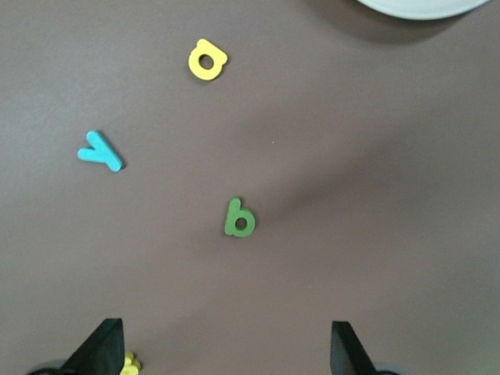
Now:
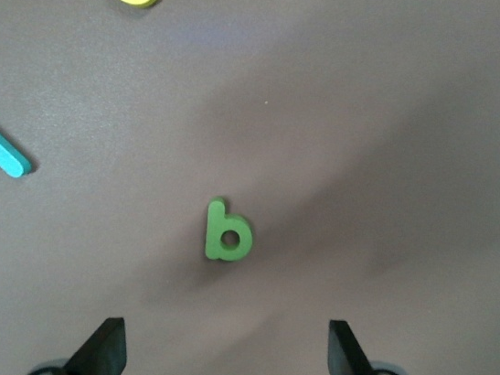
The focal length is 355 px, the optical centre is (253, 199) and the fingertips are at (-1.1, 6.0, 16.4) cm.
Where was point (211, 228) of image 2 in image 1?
[229, 215]
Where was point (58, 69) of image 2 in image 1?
[151, 110]
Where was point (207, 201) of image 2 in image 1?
[229, 198]
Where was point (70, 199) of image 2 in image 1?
[143, 188]
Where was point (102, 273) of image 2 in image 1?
[155, 237]
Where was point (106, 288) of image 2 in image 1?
[156, 248]
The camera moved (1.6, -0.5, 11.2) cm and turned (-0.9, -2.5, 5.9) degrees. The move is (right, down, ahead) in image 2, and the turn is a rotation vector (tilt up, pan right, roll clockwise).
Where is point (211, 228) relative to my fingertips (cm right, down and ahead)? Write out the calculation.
In image 1: (229, 215)
Lens distortion: small
Corrected for the turn = (229, 215) rotated by (0.9, 2.5, -5.9) degrees = (246, 211)
Disparity in x = 246 - 211 = 35 px
Pixels from centre = 246 - 253 = -7 px
Depth = (focal length · move right - pixels from centre · move ahead) / disparity = (355 · 1.6 - (-7) · 11.2) / 35 = (568 - (-78.4)) / 35 = 646.4 / 35 = 18.5 cm
Right of the camera = (x - centre x) · depth / focal length = (211 - 253) · 18.5 / 355 = -2.2 cm
Down from the camera = (y - centre y) · depth / focal length = (228 - 199) · 18.5 / 355 = 1.5 cm
From the fingertips = (right, down, depth) - fingertips = (-2.2, 1.5, 18.5) - (-1.1, 6.0, 16.4) = (-1.1, -4.5, 2.1) cm
Between the fingers? no
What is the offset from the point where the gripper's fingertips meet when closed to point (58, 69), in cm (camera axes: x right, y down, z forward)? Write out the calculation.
In image 1: (151, 110)
Lens distortion: small
Corrected for the turn = (151, 110) rotated by (0.9, 2.5, -5.9) degrees = (158, 115)
Disparity in x = 158 - 58 = 100 px
Pixels from centre = 158 - 253 = -95 px
Depth = (focal length · move right - pixels from centre · move ahead) / disparity = (355 · 1.6 - (-95) · 11.2) / 100 = (568 - (-1064)) / 100 = 1632 / 100 = 16.3 cm
Right of the camera ≈ -9.1 cm
Down from the camera ≈ -6.1 cm
From the fingertips = (right, down, depth) - fingertips = (-9.1, -6.1, 16.3) - (-1.1, 6.0, 16.4) = (-8.0, -12.1, -0.1) cm
Between the fingers? no
